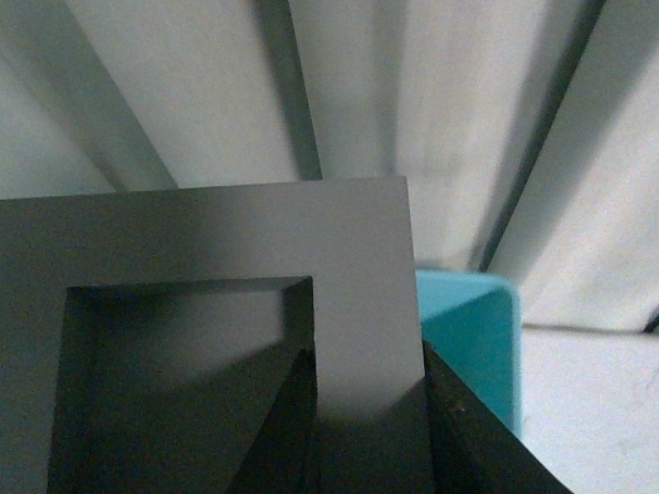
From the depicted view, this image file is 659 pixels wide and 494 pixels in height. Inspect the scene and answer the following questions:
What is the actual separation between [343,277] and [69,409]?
0.192ft

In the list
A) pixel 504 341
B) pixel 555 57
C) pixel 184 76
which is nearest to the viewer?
pixel 555 57

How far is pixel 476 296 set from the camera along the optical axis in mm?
252

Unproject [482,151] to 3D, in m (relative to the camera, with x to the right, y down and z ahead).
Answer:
(0.056, -0.035, 0.188)

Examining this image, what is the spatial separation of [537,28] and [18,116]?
211 mm

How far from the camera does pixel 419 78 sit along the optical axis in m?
0.16

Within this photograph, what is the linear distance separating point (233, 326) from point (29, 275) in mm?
41

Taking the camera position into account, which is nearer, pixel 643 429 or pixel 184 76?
pixel 184 76

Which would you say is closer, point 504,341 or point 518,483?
point 518,483

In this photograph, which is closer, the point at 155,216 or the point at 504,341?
the point at 155,216

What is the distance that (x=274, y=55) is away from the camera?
17.9 centimetres

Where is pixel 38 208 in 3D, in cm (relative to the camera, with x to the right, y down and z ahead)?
(-5.9, -0.8, 9.7)

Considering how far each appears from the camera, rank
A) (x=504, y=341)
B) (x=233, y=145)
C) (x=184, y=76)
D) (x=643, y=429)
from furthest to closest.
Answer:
(x=643, y=429) > (x=504, y=341) > (x=233, y=145) > (x=184, y=76)

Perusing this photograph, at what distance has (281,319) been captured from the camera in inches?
4.15

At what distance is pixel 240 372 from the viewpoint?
0.10 meters

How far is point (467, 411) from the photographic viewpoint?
0.260ft

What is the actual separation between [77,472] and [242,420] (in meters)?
0.03

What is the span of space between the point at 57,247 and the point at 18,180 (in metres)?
0.19

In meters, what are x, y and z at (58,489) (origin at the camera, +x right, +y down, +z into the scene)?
(-0.049, 0.044, 0.088)

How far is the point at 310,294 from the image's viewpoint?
0.10m

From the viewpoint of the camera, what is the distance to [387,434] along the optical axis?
8.4cm

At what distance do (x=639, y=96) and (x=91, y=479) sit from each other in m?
0.17

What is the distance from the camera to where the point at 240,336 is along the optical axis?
0.10 meters
